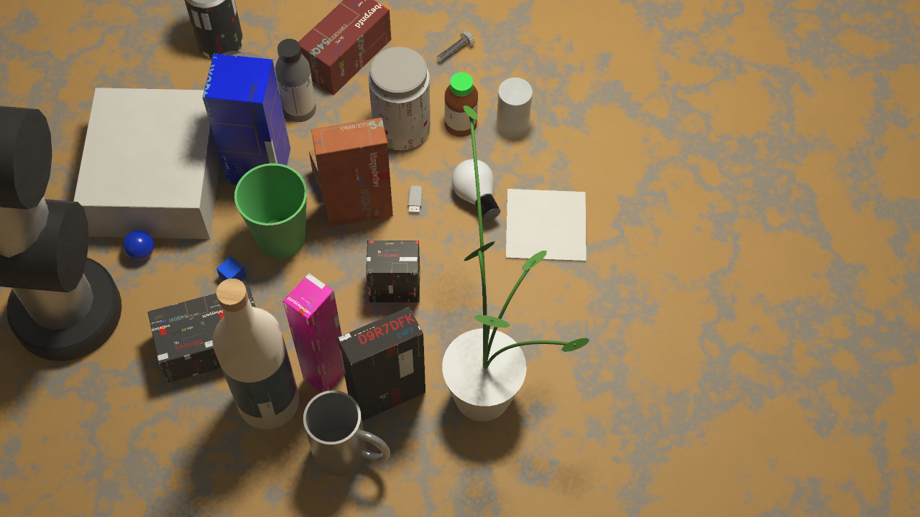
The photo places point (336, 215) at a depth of 1.6 m.
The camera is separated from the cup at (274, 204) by 1.6 m.
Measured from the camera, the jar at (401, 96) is 1.6 m away.
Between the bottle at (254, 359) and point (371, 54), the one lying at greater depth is point (371, 54).
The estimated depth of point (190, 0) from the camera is 1.7 m.
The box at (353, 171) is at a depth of 1.5 m.
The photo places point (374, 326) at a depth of 1.4 m.
